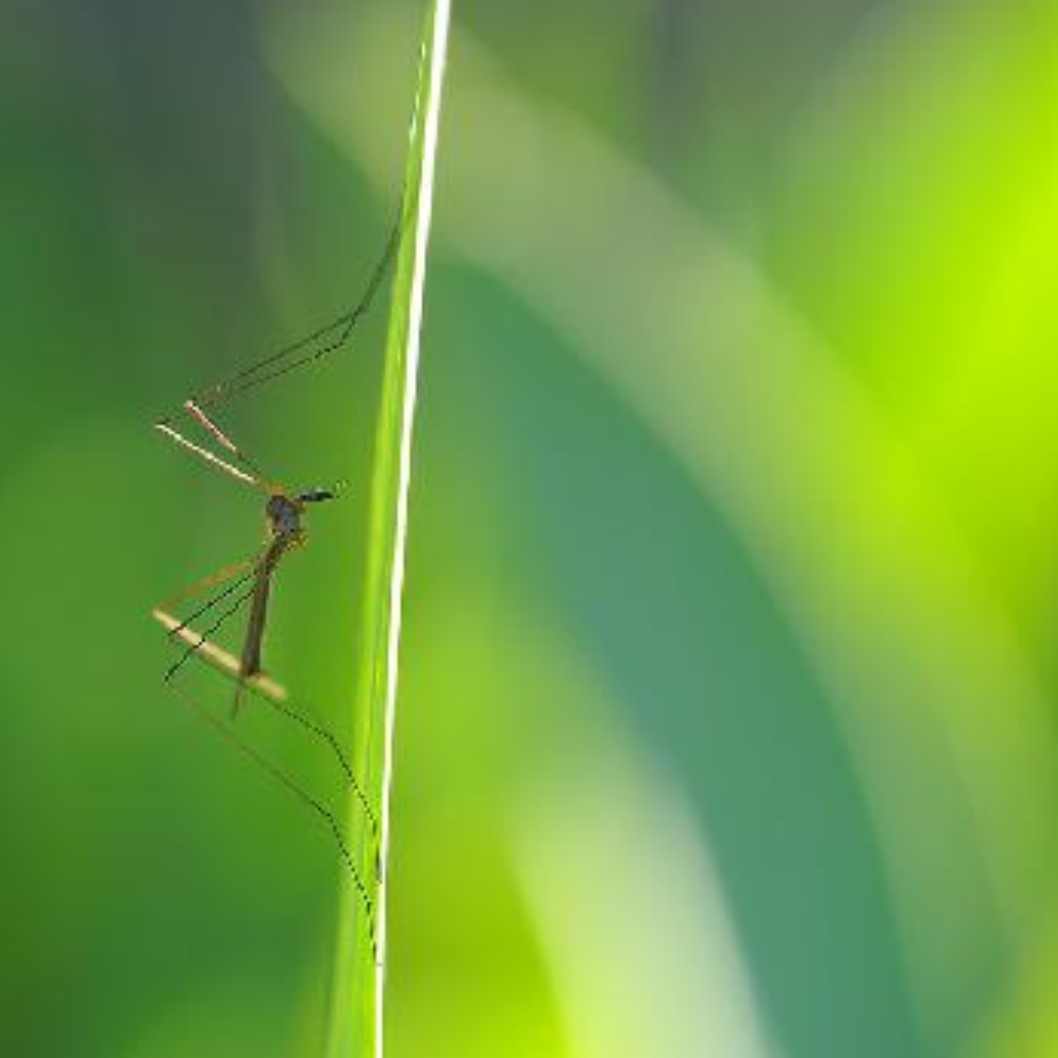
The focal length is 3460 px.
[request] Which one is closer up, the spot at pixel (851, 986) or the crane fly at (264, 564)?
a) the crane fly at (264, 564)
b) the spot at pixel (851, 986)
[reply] b)
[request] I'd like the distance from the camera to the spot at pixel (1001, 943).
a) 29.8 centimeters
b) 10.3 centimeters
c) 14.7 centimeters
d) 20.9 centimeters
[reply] c)
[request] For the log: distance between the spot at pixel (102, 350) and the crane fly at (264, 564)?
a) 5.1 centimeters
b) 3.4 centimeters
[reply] b)
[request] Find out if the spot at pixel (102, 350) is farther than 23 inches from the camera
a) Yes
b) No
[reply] b)
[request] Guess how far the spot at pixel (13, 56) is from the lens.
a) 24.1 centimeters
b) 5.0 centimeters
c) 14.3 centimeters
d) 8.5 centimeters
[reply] a)
